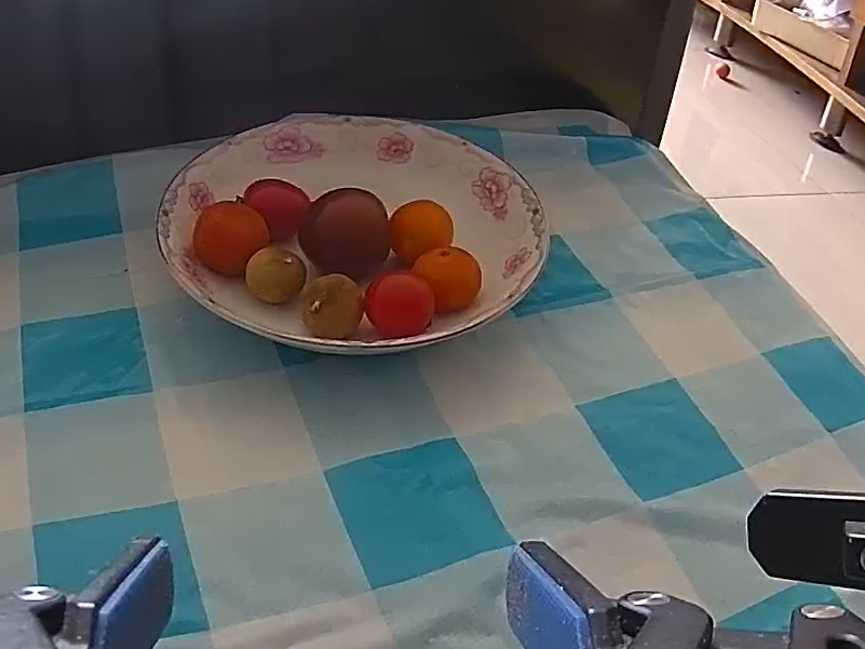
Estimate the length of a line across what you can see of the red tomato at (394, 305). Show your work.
True span ~ 3.0 cm
Opposite edges: (364, 305), (434, 305)
Apparent span = 434 - 364 = 70 px
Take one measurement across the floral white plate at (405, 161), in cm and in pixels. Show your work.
True span ~ 18.0 cm
Opposite edges: (156, 228), (547, 241)
Apparent span = sqrt((547 - 156)**2 + (241 - 228)**2) = 391 px
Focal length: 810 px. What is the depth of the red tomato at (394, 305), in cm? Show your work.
Depth = focal length * true span / apparent span = 810 * 3.0 / 70 = 34.7 cm
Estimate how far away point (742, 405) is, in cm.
33.3
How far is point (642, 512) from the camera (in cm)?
29.2
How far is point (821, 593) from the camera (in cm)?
26.0
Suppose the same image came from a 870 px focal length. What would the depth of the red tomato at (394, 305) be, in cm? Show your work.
Depth = focal length * true span / apparent span = 870 * 3.0 / 70 = 37.3 cm
